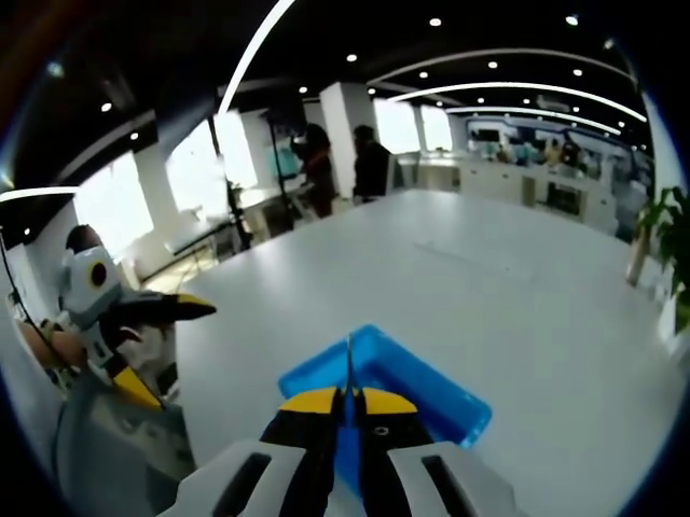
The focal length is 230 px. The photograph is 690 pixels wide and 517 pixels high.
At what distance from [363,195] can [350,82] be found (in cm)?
288.1

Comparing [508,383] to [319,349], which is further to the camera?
[319,349]

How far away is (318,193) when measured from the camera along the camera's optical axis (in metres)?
2.35

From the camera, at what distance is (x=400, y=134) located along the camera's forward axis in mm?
4395

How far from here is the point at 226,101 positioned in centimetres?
242.2

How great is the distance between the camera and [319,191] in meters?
2.35

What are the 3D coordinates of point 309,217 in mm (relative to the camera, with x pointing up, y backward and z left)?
(643, -2421, 415)

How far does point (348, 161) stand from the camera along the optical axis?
140.71 inches

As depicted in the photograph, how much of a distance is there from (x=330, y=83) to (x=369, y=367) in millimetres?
4404

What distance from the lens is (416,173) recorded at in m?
1.79

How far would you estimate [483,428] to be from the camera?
12.5cm

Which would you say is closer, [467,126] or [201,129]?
[201,129]

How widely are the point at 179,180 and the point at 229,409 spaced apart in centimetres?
383.1

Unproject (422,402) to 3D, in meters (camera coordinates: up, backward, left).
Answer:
(-0.133, -0.204, -0.078)

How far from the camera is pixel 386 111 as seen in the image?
4.02 metres

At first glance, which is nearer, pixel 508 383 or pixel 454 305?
pixel 508 383

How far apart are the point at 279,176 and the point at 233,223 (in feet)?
3.97

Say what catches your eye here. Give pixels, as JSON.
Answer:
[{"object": "tweezers", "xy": [349, 360]}]
